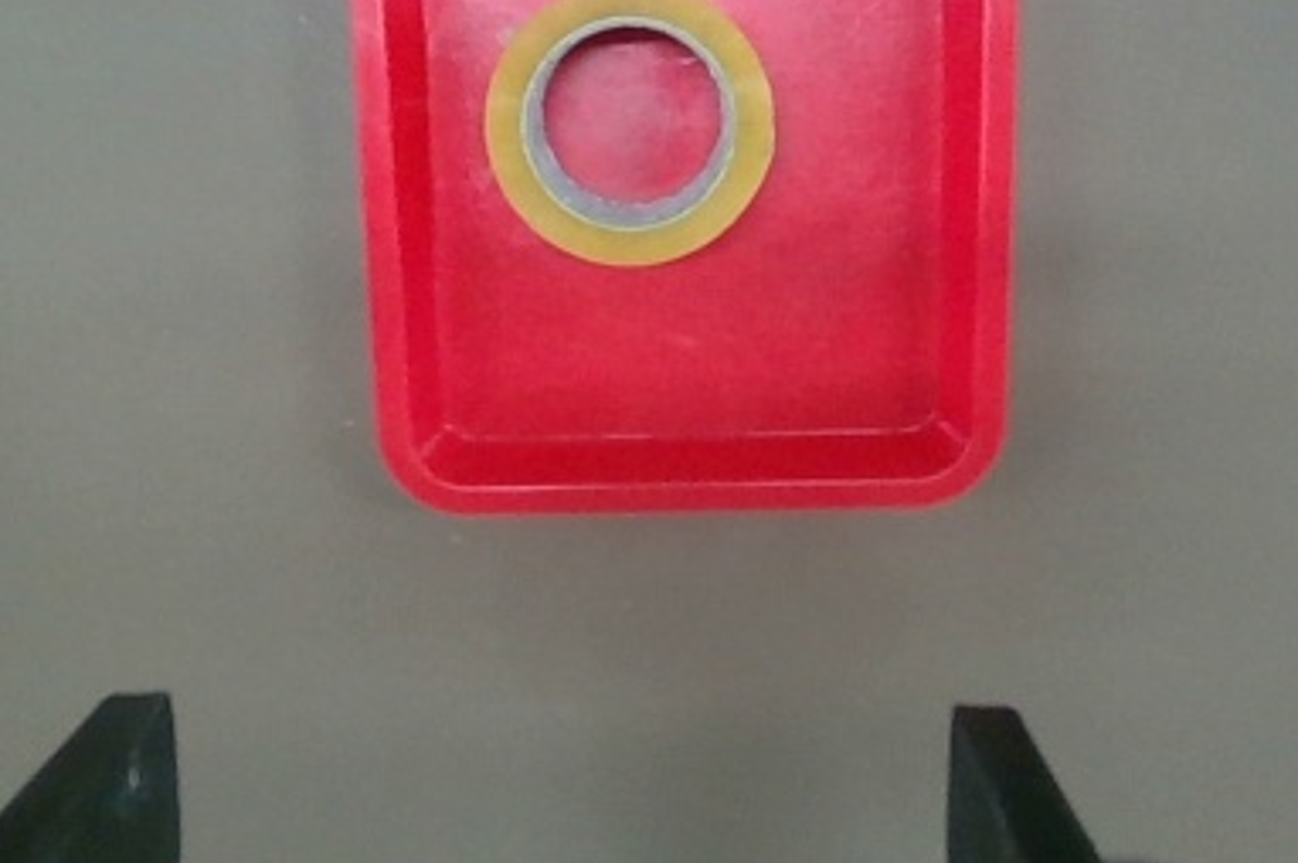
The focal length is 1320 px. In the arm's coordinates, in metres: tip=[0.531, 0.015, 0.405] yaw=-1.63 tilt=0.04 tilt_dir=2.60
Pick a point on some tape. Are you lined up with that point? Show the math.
Tape: at (603, 232)
Going straight down, the gripper lands at: (643, 265)
Gap right in the image ≈ -0.016 m
Gap up in the image ≈ 0.013 m
Image right, in the arm's axes = (cos(yaw), sin(yaw)) = (cos(-1.63), sin(-1.63)) = (-0.059, -0.998)
Image up, in the arm's axes = (-sin(yaw), cos(yaw)) = (0.998, -0.059)
Move = gap right × image right + gap up × image up = -0.016 × (-0.059, -0.998) + 0.013 × (0.998, -0.059) = (0.014, 0.015) m
Target = tip + move = (0.531, 0.015) + (0.014, 0.015) = (0.545, 0.030) m
Distance to move = √(0.014² + 0.015²) = 0.021 m
Lined up (within 0.02 m)? 0.021 ≥ 0.02, so no
